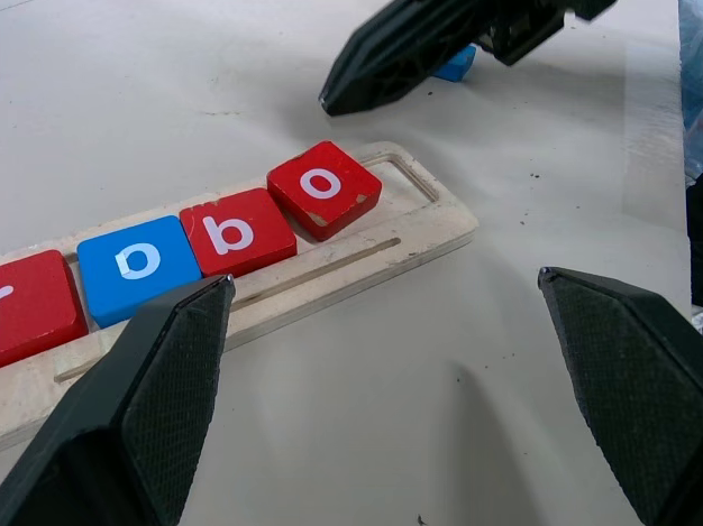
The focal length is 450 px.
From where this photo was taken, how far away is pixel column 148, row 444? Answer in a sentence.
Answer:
Seen from the camera, pixel column 148, row 444 lies at a depth of 6.2 cm.
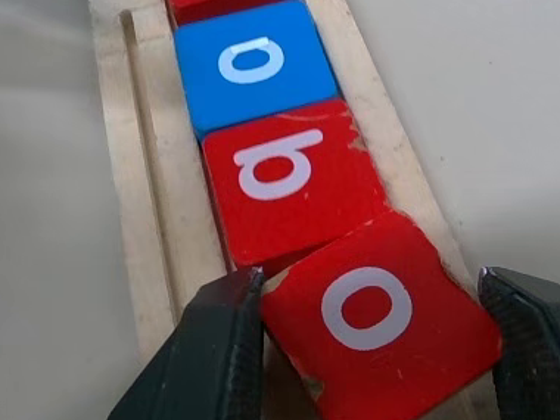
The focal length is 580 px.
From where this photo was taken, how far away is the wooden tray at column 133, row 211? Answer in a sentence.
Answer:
Seen from the camera, the wooden tray at column 133, row 211 lies at a depth of 11.8 cm.
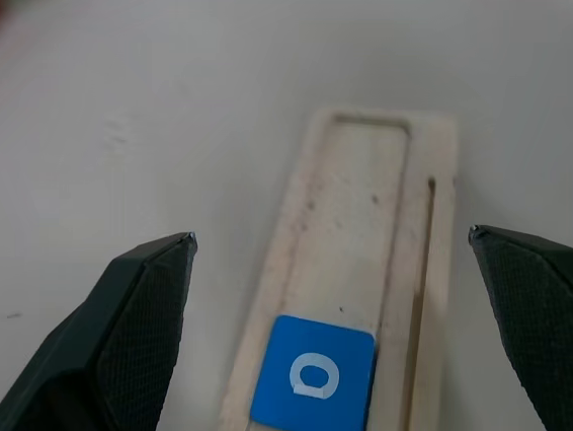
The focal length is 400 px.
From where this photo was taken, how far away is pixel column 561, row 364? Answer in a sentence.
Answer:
Seen from the camera, pixel column 561, row 364 lies at a depth of 6.6 cm.
